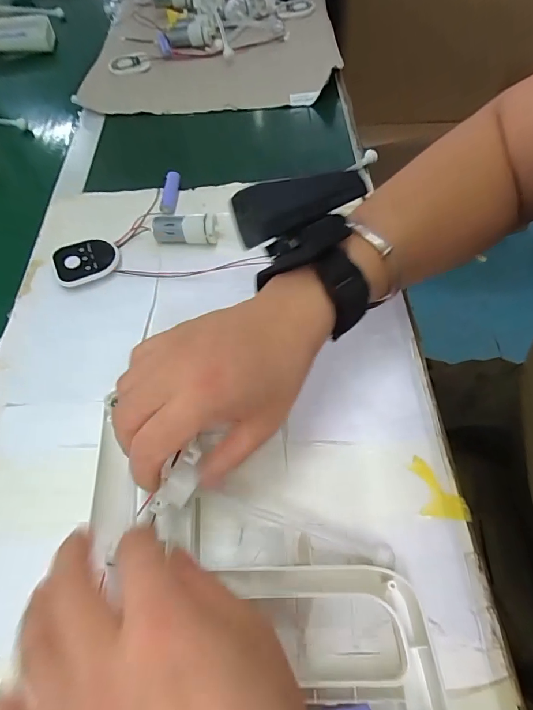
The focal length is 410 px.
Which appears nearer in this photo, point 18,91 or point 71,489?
point 71,489

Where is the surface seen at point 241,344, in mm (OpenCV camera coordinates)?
(-13, -6, 212)

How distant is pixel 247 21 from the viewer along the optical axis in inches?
23.86

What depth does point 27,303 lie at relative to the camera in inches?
13.96

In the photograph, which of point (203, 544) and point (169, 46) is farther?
point (169, 46)

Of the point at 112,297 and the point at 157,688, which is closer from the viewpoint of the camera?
the point at 157,688

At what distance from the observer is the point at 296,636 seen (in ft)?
0.743

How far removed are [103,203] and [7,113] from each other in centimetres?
50.9

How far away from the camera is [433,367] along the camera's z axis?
52.2 centimetres

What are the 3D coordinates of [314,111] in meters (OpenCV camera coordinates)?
(0.060, -0.305, 0.510)

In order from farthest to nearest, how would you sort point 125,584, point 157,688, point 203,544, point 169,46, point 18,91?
point 18,91 > point 169,46 > point 203,544 > point 125,584 > point 157,688

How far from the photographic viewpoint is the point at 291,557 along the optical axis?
0.248m

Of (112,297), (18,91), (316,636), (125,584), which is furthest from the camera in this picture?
(18,91)

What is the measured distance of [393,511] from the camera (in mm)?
258

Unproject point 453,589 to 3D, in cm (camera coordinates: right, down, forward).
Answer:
(10.8, 13.5, 23.5)

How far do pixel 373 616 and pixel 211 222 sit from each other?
327 millimetres

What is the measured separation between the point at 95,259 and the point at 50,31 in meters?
0.562

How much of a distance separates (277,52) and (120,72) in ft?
0.759

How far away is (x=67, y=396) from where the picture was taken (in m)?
0.308

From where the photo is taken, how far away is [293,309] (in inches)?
8.57

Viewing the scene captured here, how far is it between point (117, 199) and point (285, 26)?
1.362ft

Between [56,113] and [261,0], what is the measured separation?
423 mm

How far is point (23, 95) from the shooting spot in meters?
0.718
